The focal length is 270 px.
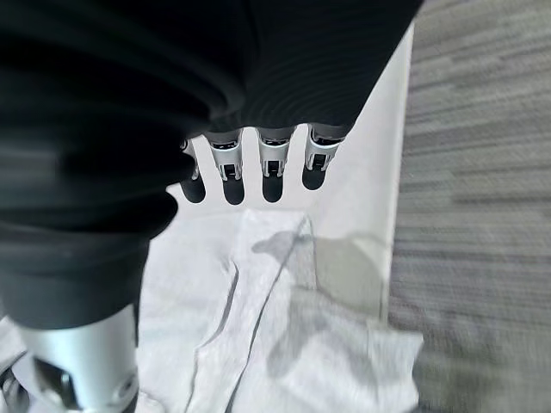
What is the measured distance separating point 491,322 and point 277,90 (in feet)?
0.73

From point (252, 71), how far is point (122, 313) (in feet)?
0.21

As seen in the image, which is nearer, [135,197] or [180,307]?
[135,197]

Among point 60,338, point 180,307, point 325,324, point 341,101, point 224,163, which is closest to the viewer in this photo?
point 60,338

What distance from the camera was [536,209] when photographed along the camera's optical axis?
0.667 ft

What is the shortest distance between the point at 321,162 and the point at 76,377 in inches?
4.96

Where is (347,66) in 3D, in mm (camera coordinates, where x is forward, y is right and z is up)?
(68, 21, 38)

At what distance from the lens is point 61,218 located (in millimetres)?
47

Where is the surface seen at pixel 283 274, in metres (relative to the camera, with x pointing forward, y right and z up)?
(0.226, 0.018, -0.046)

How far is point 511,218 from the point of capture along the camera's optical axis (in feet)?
0.68

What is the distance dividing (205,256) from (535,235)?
27.3cm

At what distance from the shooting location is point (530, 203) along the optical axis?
0.21m

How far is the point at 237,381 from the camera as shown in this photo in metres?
0.21

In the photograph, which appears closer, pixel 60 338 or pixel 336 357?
pixel 60 338

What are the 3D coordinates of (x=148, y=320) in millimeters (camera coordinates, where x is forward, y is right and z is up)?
(280, -117, -104)

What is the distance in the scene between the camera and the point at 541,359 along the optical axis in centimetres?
16.9

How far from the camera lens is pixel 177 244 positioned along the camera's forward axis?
0.31 m

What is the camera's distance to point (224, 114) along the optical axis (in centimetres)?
7.7

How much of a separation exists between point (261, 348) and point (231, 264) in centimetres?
7.9

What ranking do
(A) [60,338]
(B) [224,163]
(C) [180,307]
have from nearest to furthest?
(A) [60,338] → (B) [224,163] → (C) [180,307]

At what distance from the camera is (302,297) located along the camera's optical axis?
8.35 inches

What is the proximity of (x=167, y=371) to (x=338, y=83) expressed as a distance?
0.858 feet

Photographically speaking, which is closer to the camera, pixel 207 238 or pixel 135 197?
pixel 135 197
